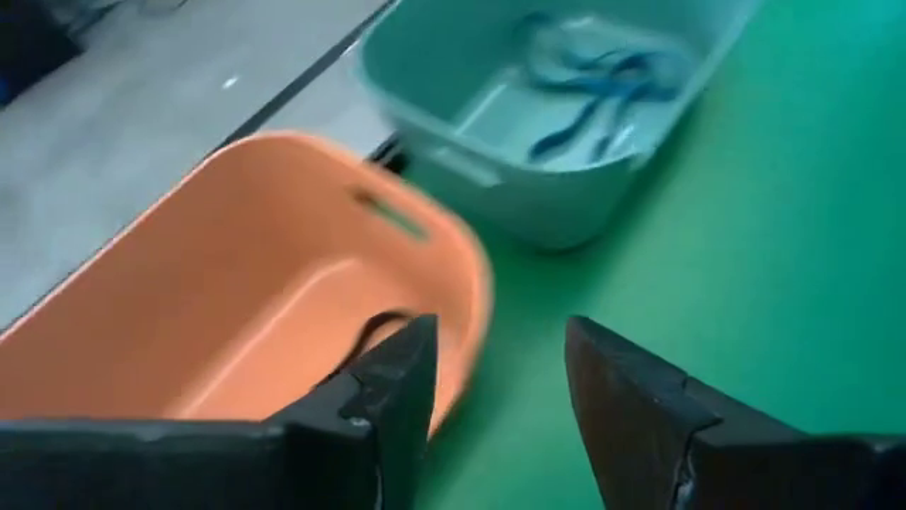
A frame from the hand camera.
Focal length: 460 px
Operator: For the teal basket at pixel column 442, row 55 to end up at the orange basket at pixel column 213, row 312, does it shift right or left?
Robot: left
Operator: On the screen, which way vertically is the teal basket at pixel column 442, row 55 from the orange basket at pixel column 213, row 312? Up or down?
Robot: up
Operator: Is it true that advancing the gripper 70 centimeters would make its fingertips overshoot the teal basket at pixel column 442, row 55? Write 1 for yes and 0 for no.
Robot: 1
